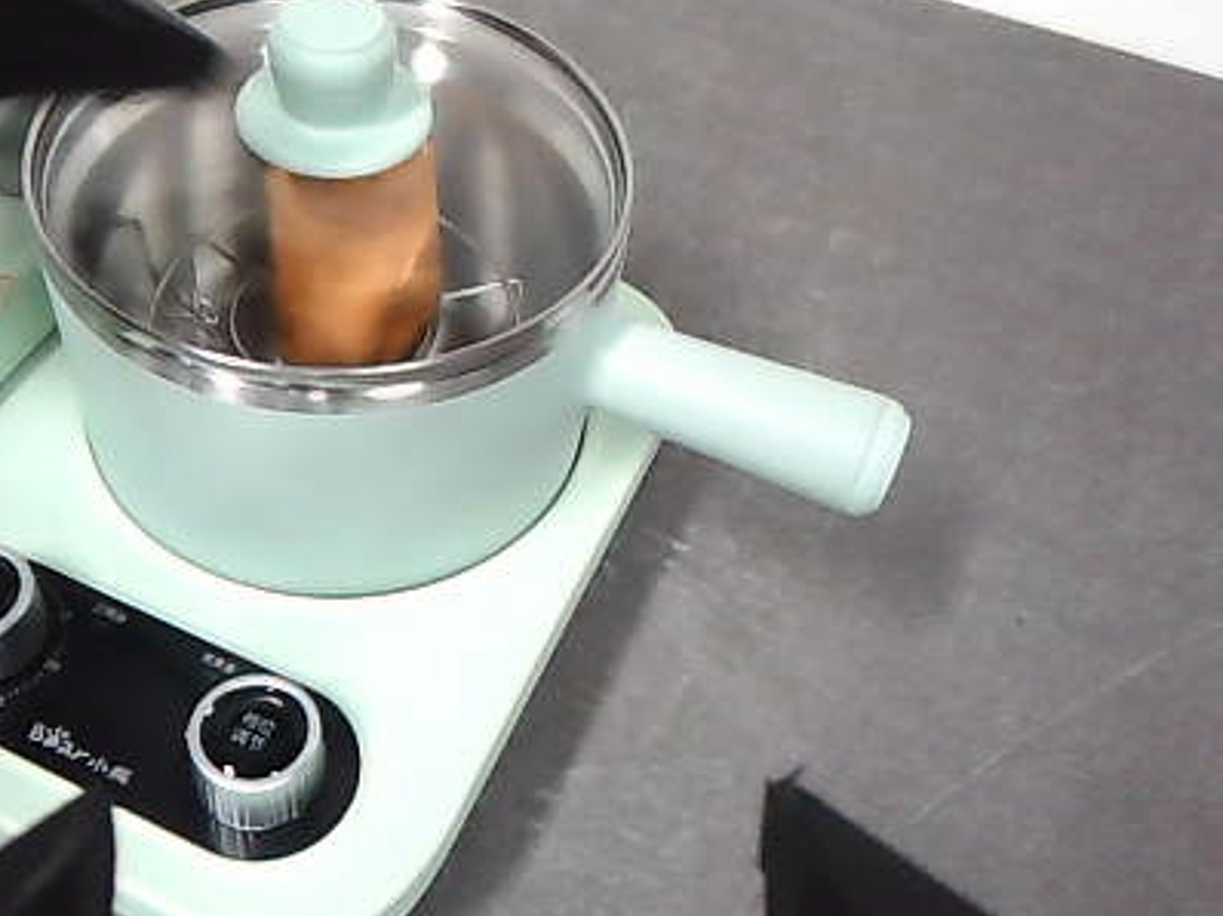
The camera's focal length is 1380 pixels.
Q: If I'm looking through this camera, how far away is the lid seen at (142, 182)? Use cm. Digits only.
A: 38.9
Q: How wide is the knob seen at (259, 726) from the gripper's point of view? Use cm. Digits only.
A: 3.1
